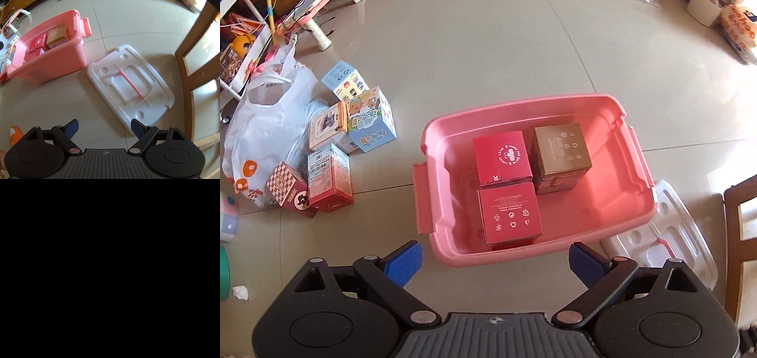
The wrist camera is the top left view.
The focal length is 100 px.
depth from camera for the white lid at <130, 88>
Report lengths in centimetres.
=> 30.9 centimetres
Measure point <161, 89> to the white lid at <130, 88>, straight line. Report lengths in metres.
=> 0.103 metres
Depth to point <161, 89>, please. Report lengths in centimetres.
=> 29.3 centimetres
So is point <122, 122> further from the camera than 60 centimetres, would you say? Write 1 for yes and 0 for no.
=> 0
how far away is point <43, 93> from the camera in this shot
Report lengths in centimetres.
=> 35.4 centimetres
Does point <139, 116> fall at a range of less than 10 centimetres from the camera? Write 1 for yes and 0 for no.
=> 0
